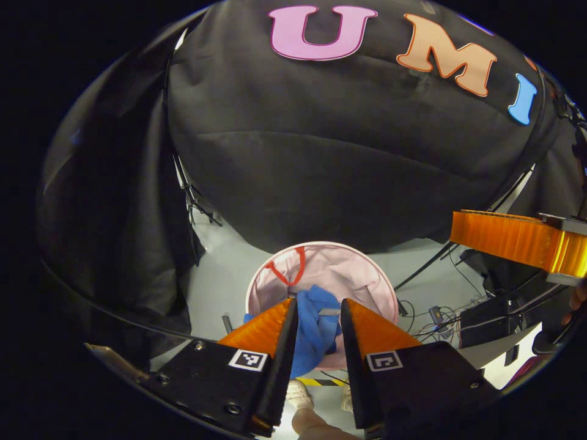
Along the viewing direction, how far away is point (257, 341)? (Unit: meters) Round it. 0.08 m
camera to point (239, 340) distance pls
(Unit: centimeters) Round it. 8 cm
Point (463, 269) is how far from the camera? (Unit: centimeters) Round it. 65 cm
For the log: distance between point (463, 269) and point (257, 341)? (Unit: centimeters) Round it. 103 cm
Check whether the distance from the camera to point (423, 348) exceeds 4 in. no
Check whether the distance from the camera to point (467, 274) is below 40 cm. no
